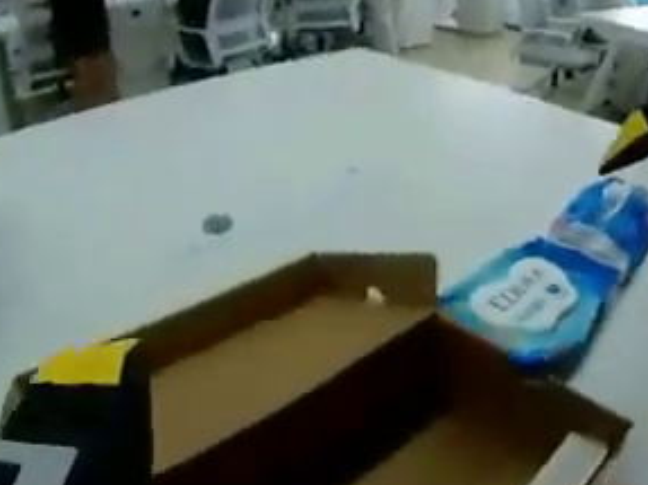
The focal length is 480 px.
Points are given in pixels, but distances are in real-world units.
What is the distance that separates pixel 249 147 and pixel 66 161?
332mm

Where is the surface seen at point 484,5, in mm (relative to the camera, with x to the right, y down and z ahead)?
(1572, -2355, 4155)

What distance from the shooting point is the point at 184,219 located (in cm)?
58.6

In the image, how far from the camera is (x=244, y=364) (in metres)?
0.356

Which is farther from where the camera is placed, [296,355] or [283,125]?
[283,125]

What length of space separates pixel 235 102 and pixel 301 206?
0.429 meters

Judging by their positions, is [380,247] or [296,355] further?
[380,247]

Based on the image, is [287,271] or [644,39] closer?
[287,271]

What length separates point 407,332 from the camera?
1.000 feet

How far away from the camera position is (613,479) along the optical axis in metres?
0.267

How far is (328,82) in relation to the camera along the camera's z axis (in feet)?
3.299

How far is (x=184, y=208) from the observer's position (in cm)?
60.6

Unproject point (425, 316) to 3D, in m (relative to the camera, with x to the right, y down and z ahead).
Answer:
(0.065, 0.051, 0.311)

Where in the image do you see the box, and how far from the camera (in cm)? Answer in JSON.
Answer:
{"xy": [333, 468], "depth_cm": 31.1}

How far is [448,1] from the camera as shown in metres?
4.384

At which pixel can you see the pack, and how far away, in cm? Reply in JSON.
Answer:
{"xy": [558, 276], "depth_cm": 40.2}

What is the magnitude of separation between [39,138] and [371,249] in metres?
0.724

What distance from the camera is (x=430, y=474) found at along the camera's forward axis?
0.302 metres

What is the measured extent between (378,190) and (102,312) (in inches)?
14.78
